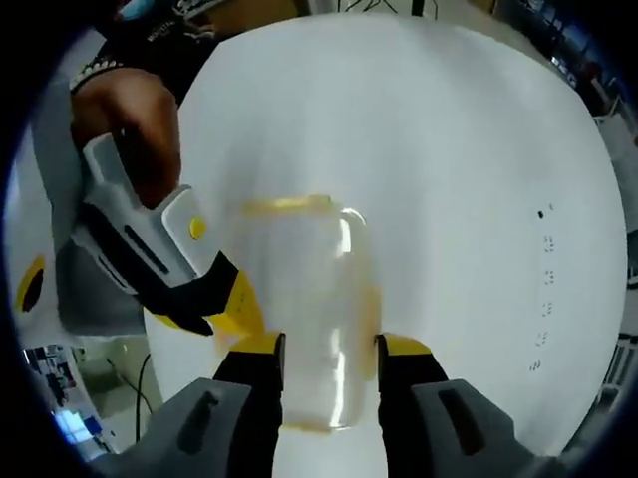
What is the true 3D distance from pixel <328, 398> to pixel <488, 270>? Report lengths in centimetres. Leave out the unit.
22.2
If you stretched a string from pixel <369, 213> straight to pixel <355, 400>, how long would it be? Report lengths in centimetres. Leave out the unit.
20.2
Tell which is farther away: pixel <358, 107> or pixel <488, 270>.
pixel <358, 107>
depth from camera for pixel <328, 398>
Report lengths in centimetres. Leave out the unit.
18.5
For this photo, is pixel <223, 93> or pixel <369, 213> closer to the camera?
pixel <369, 213>
